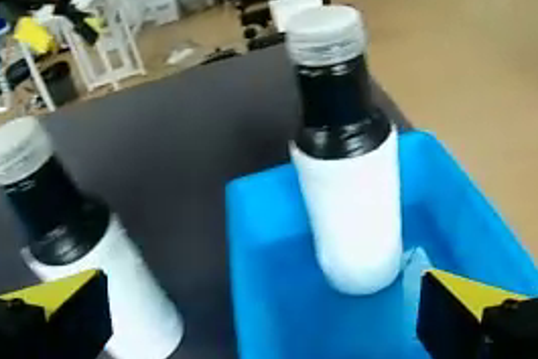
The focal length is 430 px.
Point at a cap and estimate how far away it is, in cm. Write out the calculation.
Pixel: (321, 37)
Edge pixels: (287, 36), (364, 36)
Size in the image = 364 - 287 = 77 px
Real size: about 3.9 cm
Distance = focal length * real size / size in the image = 430 * 3.9 / 77 = 21.8 cm
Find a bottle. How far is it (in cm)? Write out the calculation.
Pixel: (344, 145)
Edge pixels: (291, 154), (396, 147)
Size in the image = sqrt((396 - 291)^2 + (154 - 147)^2) = 105 px
Real size: about 6.1 cm
Distance = focal length * real size / size in the image = 430 * 6.1 / 105 = 25.0 cm
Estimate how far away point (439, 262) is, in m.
0.300
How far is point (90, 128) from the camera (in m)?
0.634
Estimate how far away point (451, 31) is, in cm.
245.6
